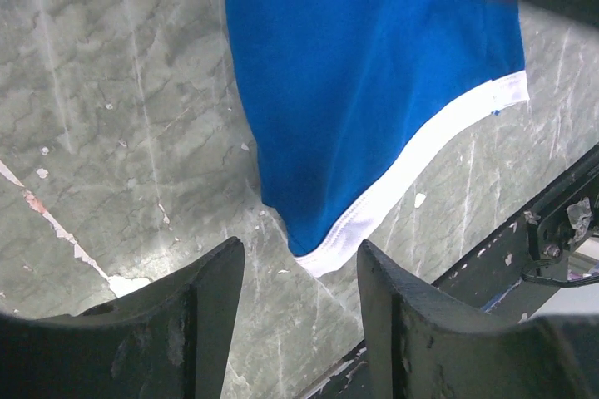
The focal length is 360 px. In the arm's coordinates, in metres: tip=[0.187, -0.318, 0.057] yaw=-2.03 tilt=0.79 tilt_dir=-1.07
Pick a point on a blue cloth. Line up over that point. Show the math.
Blue cloth: pixel (352, 66)
Where the gripper would land: (258, 214)
Gap right in the image ≈ 0.046 m
Gap up in the image ≈ 0.074 m
Image right, in the arm's axes = (cos(yaw), sin(yaw)) = (cos(-2.03), sin(-2.03)) = (-0.443, -0.896)
Image up, in the arm's axes = (-sin(yaw), cos(yaw)) = (0.896, -0.443)
Move = gap right × image right + gap up × image up = 0.046 × (-0.443, -0.896) + 0.074 × (0.896, -0.443) = (0.046, -0.074) m
Goal = tip + move = (0.187, -0.318) + (0.046, -0.074) = (0.233, -0.392) m
Length of the move = √(0.046² + (-0.074)²) = 0.087 m
Lined up before moving (within 0.02 m)? 0.087 ≥ 0.02, so no
